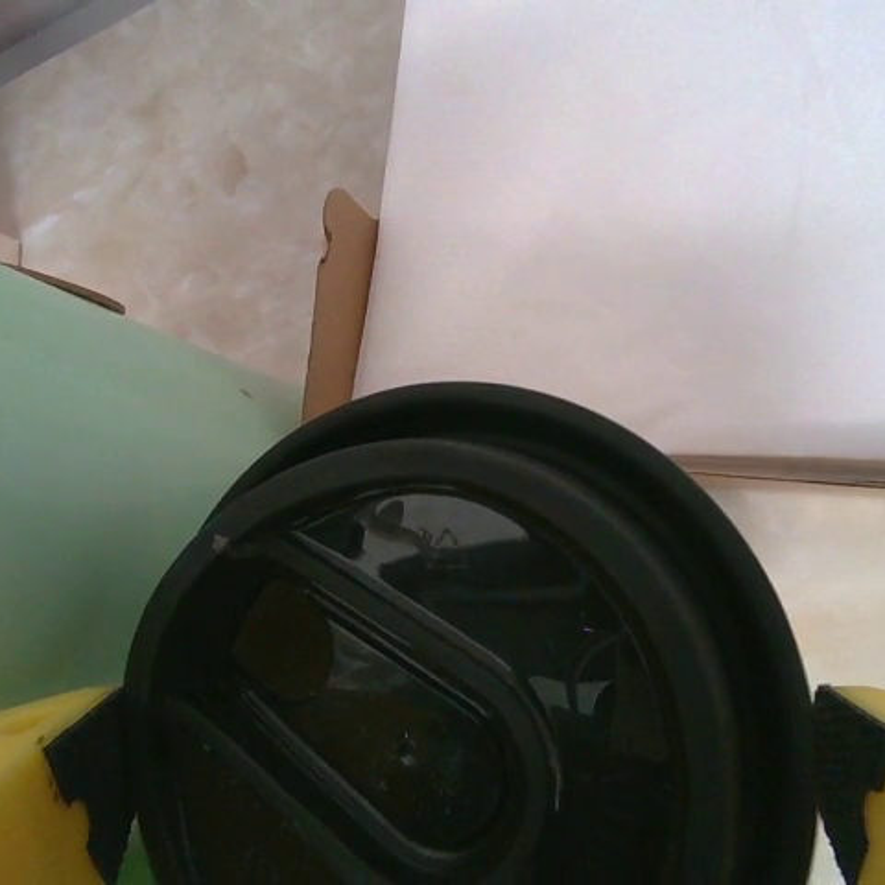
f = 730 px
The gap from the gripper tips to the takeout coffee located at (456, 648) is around 20mm.
